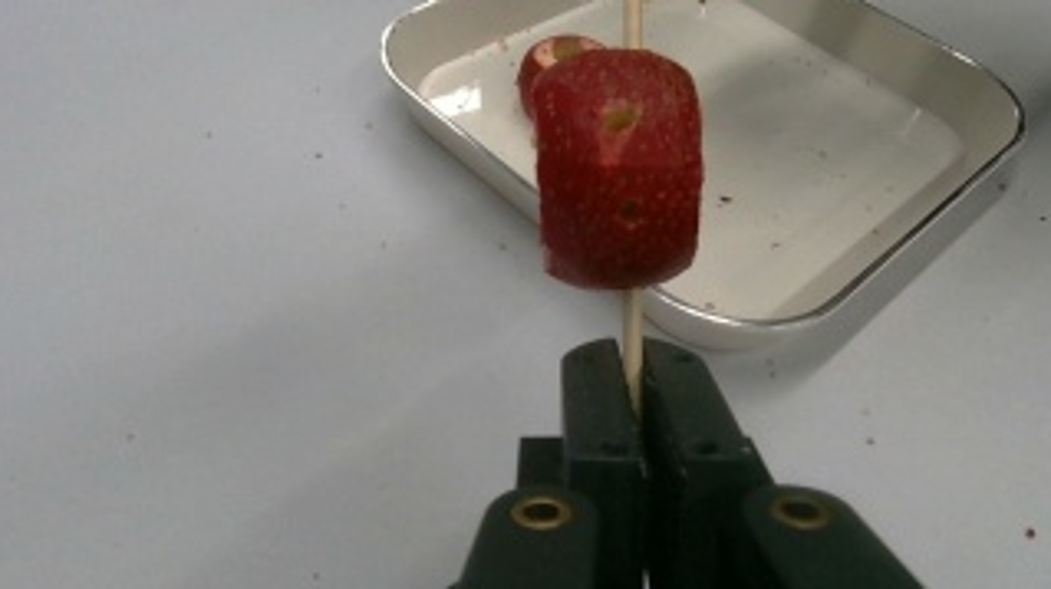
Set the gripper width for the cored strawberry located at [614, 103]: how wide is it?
17 mm.

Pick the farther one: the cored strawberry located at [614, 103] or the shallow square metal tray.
The shallow square metal tray.

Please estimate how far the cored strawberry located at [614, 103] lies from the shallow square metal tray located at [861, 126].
186 mm.

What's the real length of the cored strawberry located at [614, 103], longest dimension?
25 mm.

